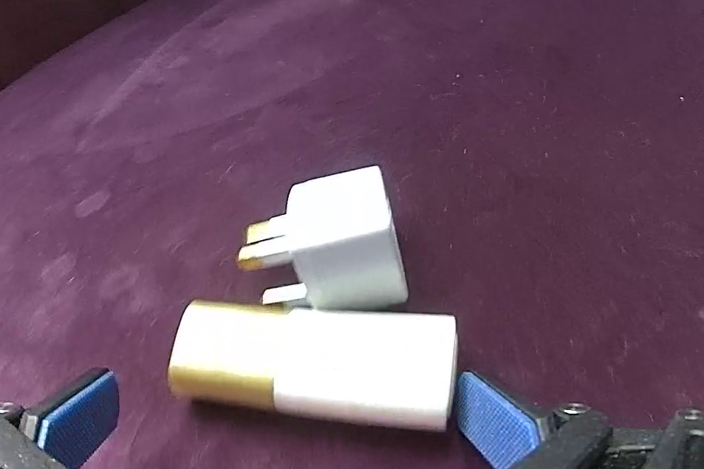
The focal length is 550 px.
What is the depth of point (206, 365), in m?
0.156
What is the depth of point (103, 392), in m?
0.123
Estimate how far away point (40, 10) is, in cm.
30.9
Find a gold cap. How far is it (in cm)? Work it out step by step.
Pixel: (225, 353)
Edges: (218, 401), (233, 304)
Span in the image = √((233 - 218)² + (401 - 304)²) = 98 px
Actual span ≈ 2.9 cm
Distance = focal length · actual span / span in the image = 550 · 2.9 / 98 = 16.3 cm
